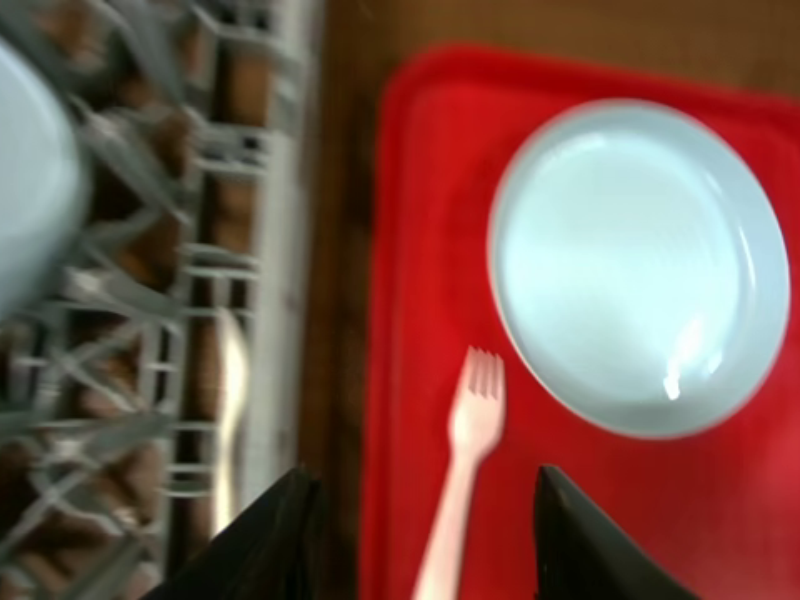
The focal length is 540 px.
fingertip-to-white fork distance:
0.19 m
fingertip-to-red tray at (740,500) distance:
0.30 m
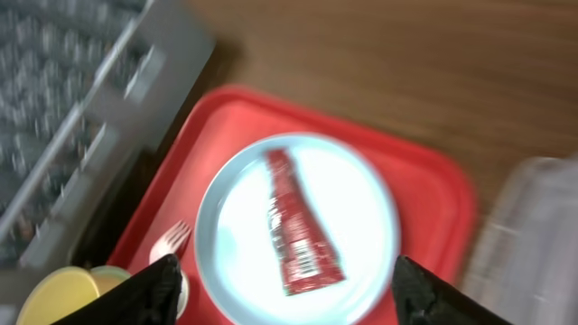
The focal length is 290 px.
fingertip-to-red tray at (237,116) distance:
0.26 m
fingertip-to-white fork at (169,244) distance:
0.24 m
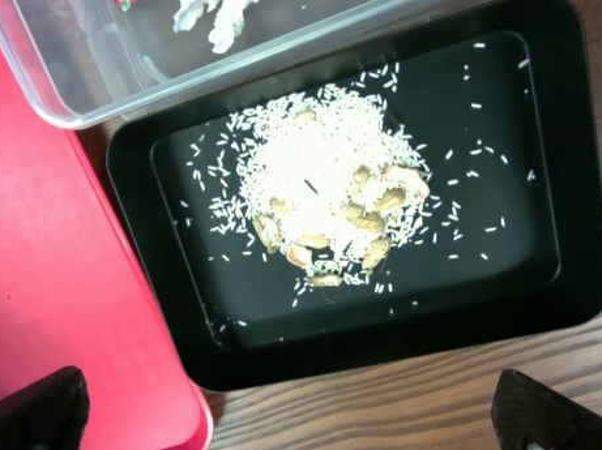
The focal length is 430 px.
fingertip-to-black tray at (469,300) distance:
0.23 m
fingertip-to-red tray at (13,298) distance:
0.32 m
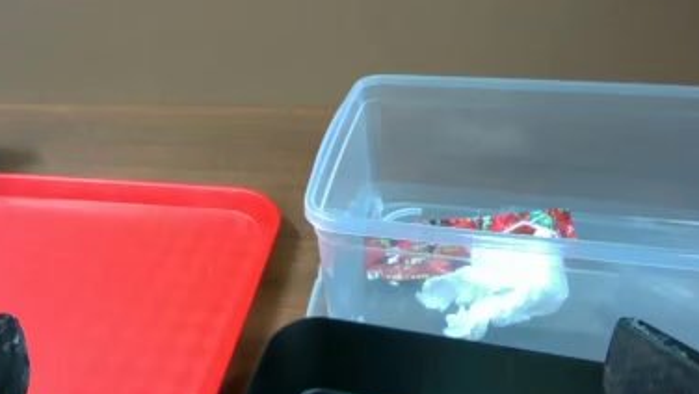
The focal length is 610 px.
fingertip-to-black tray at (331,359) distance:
0.22 m
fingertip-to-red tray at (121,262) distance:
0.35 m
